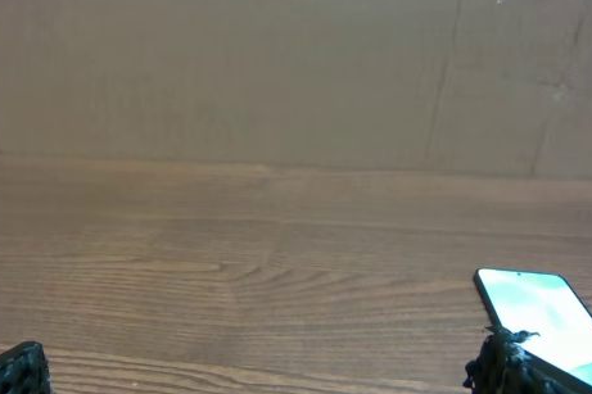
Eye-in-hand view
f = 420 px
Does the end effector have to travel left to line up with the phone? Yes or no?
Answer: No
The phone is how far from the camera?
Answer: 345 millimetres.
